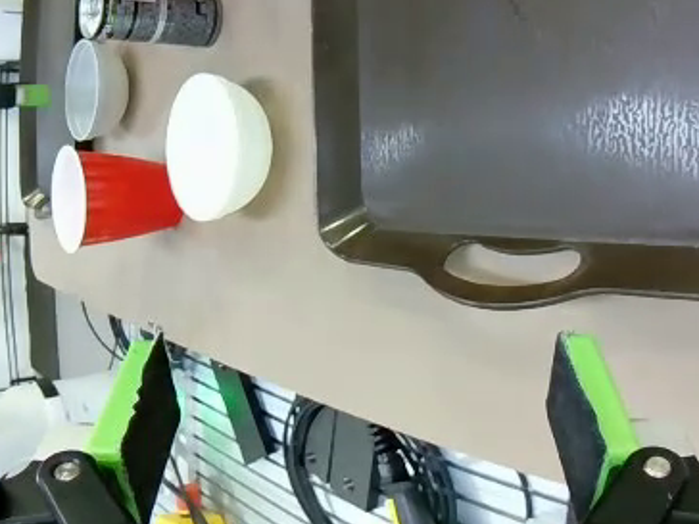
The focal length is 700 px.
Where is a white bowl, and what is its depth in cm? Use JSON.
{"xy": [217, 137], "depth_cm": 52.3}
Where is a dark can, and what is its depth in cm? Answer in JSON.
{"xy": [144, 12], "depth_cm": 54.7}
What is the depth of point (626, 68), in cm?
31.2
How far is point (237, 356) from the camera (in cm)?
58.4
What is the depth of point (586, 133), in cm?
32.9
